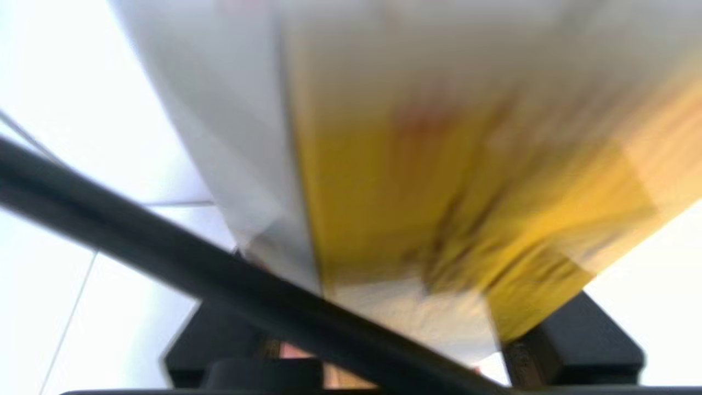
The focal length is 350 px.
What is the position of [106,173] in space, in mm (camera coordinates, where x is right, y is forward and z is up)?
(-224, 322, 25)

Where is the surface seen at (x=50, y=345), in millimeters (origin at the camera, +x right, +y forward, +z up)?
(-244, 285, -118)

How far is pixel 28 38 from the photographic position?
211mm

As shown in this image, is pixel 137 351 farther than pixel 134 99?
Yes

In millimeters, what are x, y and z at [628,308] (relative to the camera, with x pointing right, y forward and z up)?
(220, 277, -86)

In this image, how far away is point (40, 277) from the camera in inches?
12.72

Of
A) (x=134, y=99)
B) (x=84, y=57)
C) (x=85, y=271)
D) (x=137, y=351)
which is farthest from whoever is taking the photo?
(x=85, y=271)

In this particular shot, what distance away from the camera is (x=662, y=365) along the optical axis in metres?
0.25

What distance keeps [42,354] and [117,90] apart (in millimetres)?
221

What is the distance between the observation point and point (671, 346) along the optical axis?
0.855 feet

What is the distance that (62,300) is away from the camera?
30.8cm

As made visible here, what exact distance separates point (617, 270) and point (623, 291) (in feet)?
0.06

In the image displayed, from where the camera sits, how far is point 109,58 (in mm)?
224

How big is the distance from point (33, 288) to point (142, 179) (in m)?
0.14

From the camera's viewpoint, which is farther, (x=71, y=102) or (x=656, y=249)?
(x=656, y=249)

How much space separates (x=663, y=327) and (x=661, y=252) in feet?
0.22

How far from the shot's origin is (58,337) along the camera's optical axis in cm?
28.9

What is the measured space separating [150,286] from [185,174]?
10.5cm

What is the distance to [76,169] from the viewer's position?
1.039 ft

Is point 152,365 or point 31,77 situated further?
point 152,365

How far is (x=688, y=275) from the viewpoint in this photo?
11.35 inches

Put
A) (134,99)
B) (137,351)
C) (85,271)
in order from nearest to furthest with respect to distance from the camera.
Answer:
(134,99) → (137,351) → (85,271)

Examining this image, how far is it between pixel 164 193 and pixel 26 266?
139 mm
